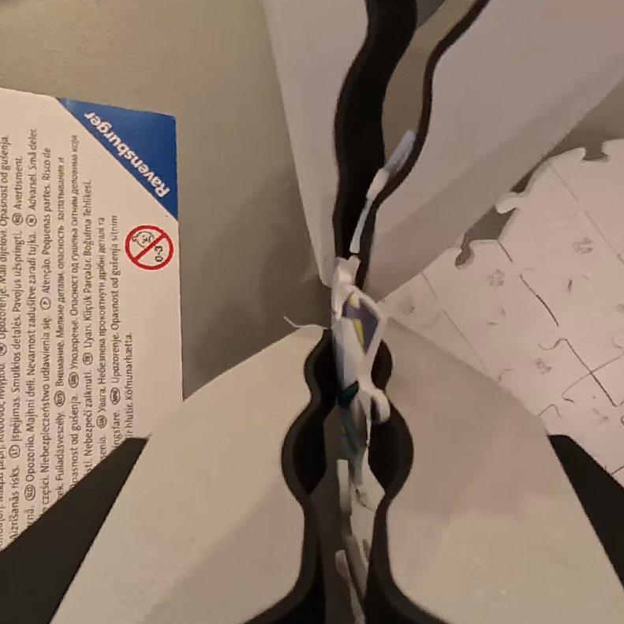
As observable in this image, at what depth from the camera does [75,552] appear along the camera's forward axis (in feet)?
0.246

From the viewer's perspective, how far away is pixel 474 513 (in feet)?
0.256

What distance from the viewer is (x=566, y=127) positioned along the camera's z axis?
3.61 inches

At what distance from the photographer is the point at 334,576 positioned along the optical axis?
160 mm

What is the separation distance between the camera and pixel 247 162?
0.184m

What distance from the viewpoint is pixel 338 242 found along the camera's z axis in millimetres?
119

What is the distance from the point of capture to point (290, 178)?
0.186 m
